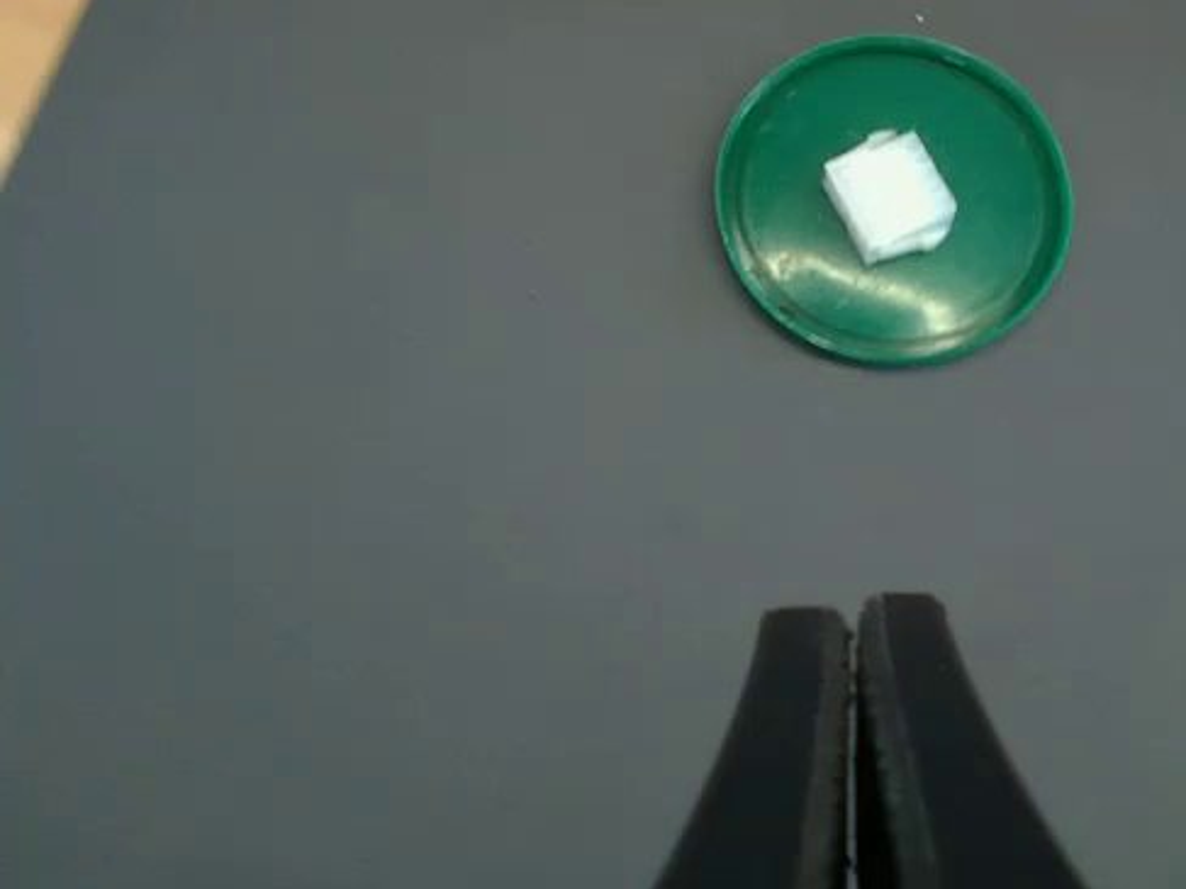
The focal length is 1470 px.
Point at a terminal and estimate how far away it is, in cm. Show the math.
Position in the image: (885, 193)
Endpoints: (862, 145), (920, 249)
Size in pixels = sqrt((920 - 862)**2 + (249 - 145)**2) = 119 px
Actual size ~ 3.0 cm
Depth = focal length * actual size / size in pixels = 1470 * 3.0 / 119 = 37.1 cm
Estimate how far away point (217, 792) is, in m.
0.321
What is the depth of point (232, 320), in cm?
35.5
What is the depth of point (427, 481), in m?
0.344
